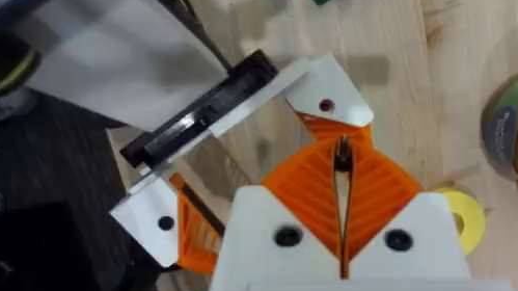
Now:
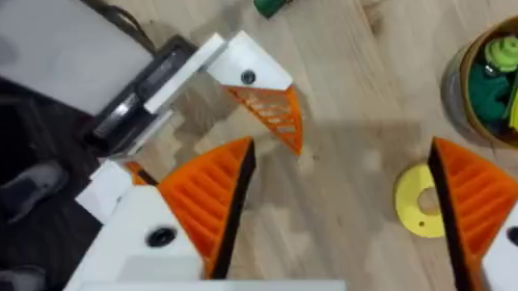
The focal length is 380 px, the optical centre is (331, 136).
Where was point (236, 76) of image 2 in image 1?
[313, 103]
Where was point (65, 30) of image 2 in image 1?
[146, 49]
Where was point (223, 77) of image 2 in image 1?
[299, 103]
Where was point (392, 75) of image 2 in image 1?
[437, 92]
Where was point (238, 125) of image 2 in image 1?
[266, 116]
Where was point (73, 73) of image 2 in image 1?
[139, 93]
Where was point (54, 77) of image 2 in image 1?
[119, 98]
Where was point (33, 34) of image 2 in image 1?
[110, 56]
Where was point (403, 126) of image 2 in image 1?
[436, 146]
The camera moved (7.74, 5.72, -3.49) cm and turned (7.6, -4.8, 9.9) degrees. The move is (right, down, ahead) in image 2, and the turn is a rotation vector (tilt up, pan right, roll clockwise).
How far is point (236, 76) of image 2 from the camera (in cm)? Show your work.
In image 1: (313, 103)
Lens distortion: small
Without the rotation = (313, 103) rotated by (-7.6, 4.8, -9.9) degrees = (344, 154)
Shift in x = 344 - 236 = 108 px
Pixels from centre = 344 - 331 = 13 px
Depth = (focal length * move right - pixels from centre * move ahead) / shift = (380 * 7.74 - 13 * (-3.49)) / 108 = (2941.2 - (-45.37)) / 108 = 2986.57 / 108 = 27.7 cm
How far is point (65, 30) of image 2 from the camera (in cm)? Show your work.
In image 1: (146, 49)
Lens distortion: small
Without the rotation = (146, 49) rotated by (-7.6, 4.8, -9.9) degrees = (179, 131)
Shift in x = 179 - 65 = 114 px
Pixels from centre = 179 - 331 = -152 px
Depth = (focal length * move right - pixels from centre * move ahead) / shift = (380 * 7.74 - (-152) * (-3.49)) / 114 = (2941.2 - 530.48) / 114 = 2410.72 / 114 = 21.1 cm
